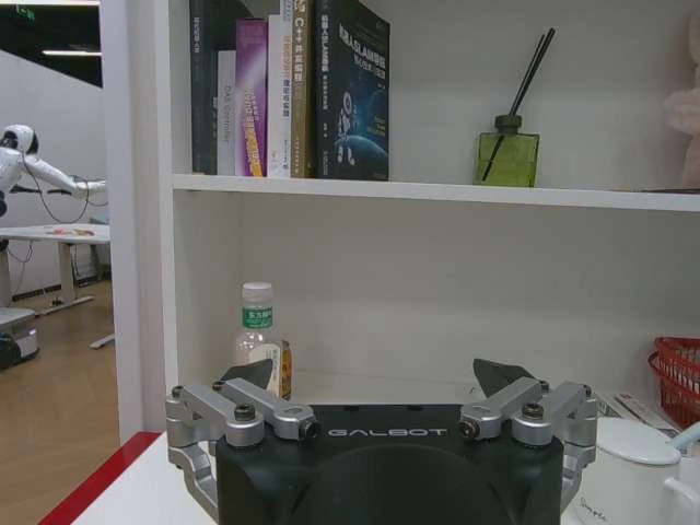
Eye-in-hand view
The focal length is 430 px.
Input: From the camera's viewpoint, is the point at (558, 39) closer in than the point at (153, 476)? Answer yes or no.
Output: no
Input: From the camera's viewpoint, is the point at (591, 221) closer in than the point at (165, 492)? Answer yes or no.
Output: no
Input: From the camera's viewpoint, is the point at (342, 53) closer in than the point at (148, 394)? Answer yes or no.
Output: yes
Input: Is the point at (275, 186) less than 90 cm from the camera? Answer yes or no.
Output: yes
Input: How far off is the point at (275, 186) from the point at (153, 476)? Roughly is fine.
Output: Looks like 36 cm.
